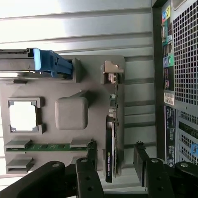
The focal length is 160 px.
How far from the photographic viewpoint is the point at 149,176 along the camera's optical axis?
0.278 ft

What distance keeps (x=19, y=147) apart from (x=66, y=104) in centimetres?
18.4

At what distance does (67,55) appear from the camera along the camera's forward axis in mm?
282

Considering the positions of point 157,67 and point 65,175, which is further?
point 157,67

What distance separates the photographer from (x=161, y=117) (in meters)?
0.275

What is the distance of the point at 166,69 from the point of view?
252mm

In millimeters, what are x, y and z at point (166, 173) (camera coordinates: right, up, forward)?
(37, -41, 86)

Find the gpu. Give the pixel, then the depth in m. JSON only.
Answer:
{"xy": [113, 124], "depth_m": 0.221}

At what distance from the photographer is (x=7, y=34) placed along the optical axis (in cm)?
28.3

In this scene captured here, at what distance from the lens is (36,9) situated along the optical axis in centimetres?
27.6

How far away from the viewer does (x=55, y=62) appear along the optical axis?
0.161 meters

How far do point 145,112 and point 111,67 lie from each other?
0.158 m

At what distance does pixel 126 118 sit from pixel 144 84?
0.225 feet

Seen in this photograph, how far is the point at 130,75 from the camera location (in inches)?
11.18

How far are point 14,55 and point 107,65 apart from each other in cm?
8.2

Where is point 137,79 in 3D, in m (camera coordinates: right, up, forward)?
(0.068, 0.034, 0.284)

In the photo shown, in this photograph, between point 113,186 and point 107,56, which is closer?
point 107,56

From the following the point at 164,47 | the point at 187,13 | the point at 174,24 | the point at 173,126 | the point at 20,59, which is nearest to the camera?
the point at 20,59
